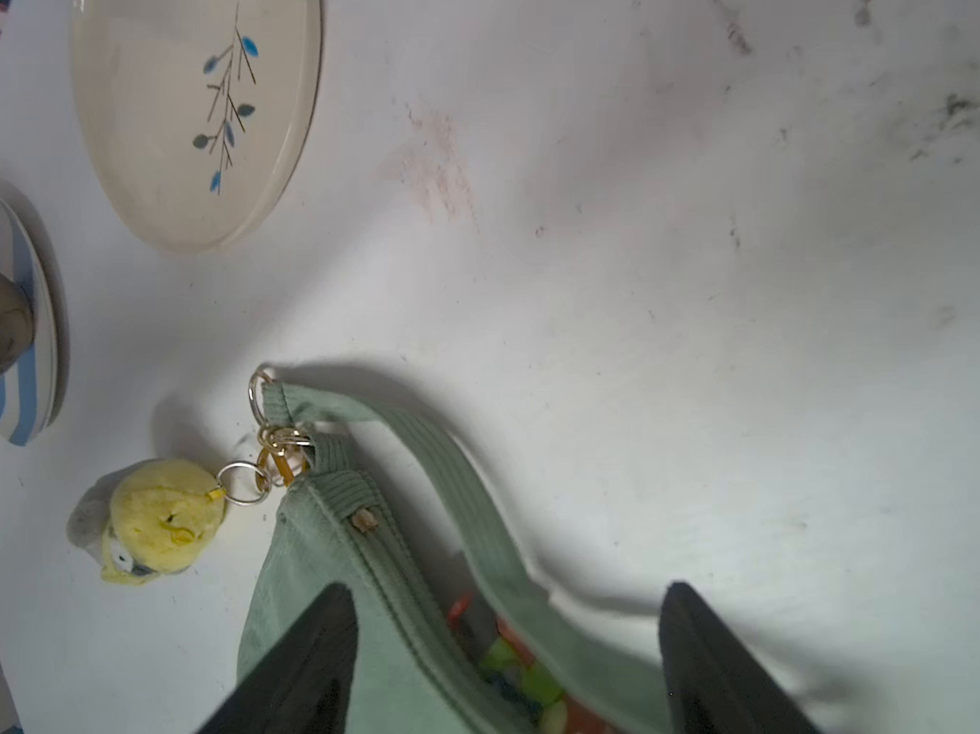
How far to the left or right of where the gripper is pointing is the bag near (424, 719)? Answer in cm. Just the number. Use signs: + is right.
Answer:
-3.2
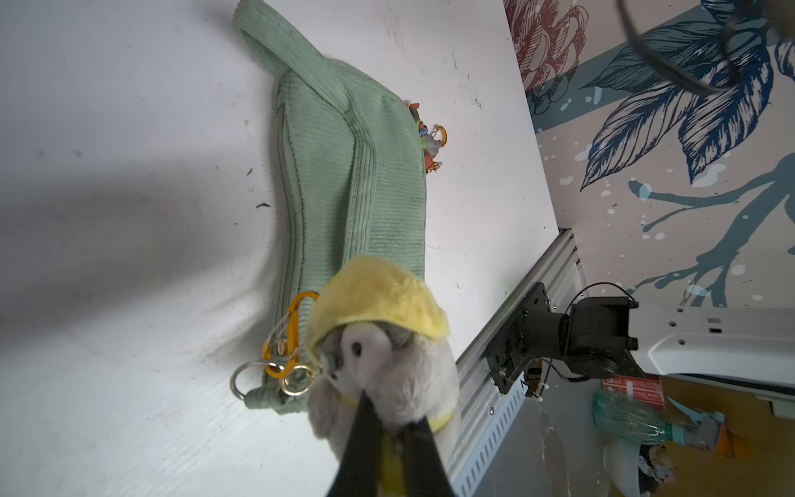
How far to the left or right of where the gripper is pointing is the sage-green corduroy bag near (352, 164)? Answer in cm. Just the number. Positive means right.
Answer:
-3.5
